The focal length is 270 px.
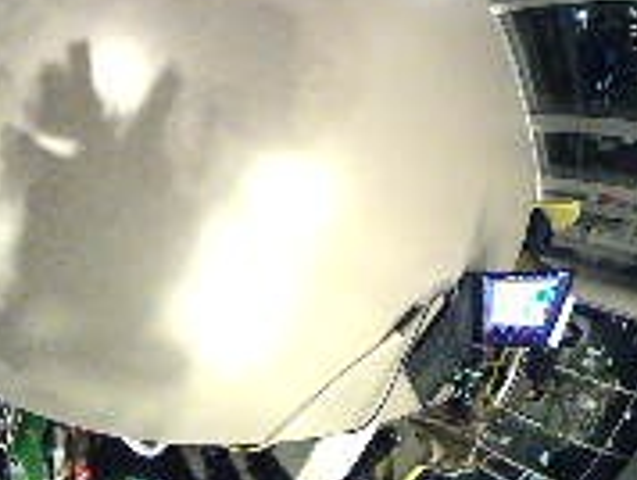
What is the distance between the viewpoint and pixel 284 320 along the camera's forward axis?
0.947ft

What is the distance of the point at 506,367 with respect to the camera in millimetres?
2384

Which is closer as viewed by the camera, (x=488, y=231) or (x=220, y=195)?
(x=220, y=195)

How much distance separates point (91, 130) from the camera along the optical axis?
5.26 inches

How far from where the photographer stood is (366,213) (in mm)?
321

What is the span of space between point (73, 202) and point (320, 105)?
229mm

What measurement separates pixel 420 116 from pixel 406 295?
0.278 metres

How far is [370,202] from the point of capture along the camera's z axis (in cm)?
32.0

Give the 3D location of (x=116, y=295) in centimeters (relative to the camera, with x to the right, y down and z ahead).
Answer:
(-15.6, 5.0, 17.6)

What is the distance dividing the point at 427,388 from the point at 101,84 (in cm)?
82.4

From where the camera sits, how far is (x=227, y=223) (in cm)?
21.8

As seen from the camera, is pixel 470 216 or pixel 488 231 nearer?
pixel 470 216

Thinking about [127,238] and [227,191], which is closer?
[127,238]

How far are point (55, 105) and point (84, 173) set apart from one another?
53 mm

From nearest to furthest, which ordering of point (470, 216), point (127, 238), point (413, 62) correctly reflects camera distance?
1. point (127, 238)
2. point (413, 62)
3. point (470, 216)

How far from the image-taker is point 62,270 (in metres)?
0.146

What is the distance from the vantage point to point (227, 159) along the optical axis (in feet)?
0.662

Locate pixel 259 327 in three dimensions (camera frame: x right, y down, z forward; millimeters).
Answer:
(-59, 92, 271)

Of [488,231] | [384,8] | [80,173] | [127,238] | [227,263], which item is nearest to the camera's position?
[80,173]

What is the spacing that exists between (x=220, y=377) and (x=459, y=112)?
0.528 metres

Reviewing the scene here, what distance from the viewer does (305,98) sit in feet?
0.748

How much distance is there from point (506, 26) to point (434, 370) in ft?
8.141

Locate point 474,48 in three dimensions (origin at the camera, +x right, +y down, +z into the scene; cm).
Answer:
(32.2, -36.0, 40.2)
